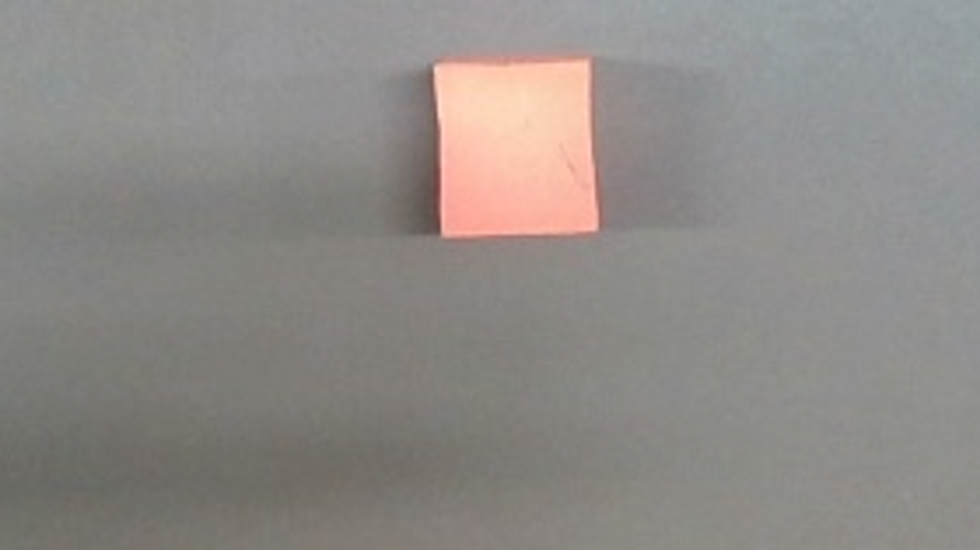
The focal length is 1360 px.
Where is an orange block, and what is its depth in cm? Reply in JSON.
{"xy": [519, 176], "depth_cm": 50.4}
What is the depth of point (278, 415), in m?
0.594
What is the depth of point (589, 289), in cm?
57.6
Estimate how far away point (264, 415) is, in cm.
59.4
